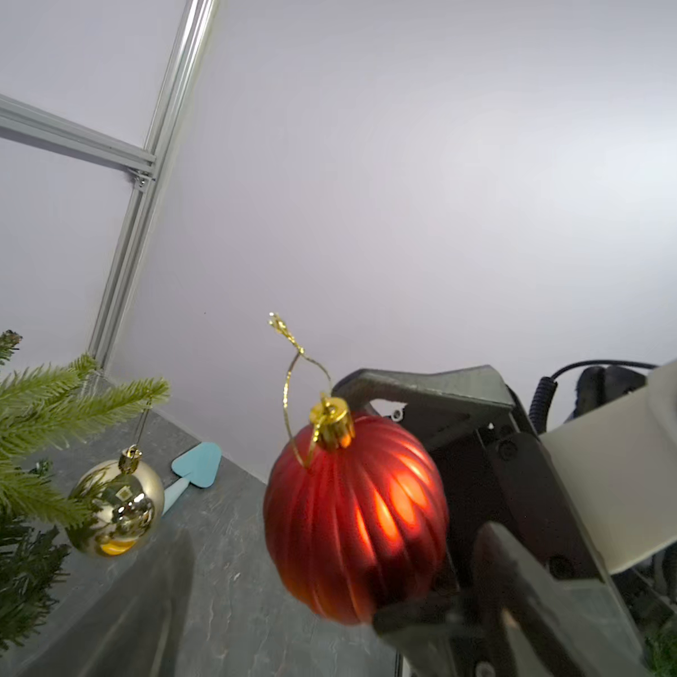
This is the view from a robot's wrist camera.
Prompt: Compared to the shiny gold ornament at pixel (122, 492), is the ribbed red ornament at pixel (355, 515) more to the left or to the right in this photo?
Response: Right

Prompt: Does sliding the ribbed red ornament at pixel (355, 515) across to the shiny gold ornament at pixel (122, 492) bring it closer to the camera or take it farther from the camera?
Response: Farther

